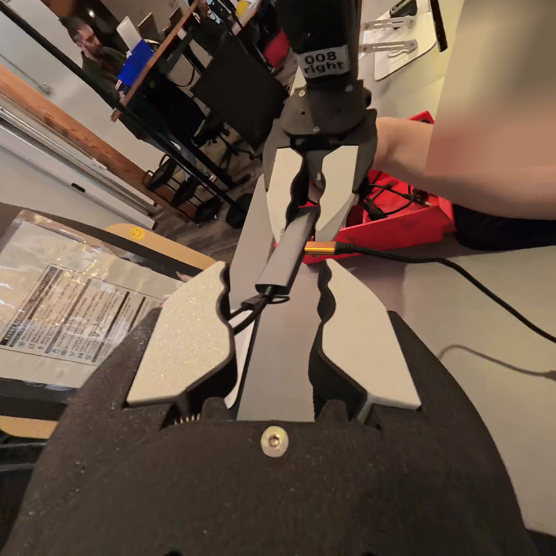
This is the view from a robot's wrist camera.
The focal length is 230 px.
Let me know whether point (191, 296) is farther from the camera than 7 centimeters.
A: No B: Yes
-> B
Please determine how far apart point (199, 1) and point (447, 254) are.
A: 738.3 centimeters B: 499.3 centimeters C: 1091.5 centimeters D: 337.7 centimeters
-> D
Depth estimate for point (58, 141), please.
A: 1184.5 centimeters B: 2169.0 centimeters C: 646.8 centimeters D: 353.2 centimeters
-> D
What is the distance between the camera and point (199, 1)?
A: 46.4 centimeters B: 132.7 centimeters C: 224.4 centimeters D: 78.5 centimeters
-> C
